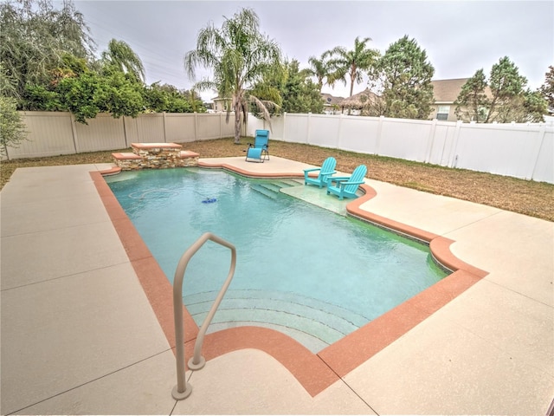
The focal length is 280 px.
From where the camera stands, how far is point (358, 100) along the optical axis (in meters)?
19.2

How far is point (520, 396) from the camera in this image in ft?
6.03

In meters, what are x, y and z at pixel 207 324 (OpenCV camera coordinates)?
(-0.45, 0.75, 1.78)

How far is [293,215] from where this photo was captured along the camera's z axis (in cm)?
605

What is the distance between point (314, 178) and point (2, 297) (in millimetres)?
7198

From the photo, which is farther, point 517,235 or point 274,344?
point 517,235

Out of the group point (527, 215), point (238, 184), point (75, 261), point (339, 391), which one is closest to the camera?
point (339, 391)

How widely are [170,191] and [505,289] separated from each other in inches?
283

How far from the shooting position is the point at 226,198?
717 cm

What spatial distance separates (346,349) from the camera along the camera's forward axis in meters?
2.16

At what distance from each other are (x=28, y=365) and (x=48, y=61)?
537 inches

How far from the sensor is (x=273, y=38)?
557 inches

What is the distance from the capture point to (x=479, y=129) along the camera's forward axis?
31.8ft

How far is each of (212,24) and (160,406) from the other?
627 inches

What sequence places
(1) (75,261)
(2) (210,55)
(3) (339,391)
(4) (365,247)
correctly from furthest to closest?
(2) (210,55)
(4) (365,247)
(1) (75,261)
(3) (339,391)

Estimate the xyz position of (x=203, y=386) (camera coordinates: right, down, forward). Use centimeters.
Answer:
(-46, 113, 175)

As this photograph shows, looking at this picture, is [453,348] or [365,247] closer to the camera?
[453,348]

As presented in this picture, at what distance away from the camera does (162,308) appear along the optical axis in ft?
8.25

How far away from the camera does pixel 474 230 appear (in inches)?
191

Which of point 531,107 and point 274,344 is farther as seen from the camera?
point 531,107

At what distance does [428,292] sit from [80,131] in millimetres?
13964

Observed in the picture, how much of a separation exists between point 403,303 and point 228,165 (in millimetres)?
8349

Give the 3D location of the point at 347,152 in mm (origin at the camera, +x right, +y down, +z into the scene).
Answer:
(3538, -2800, 13836)
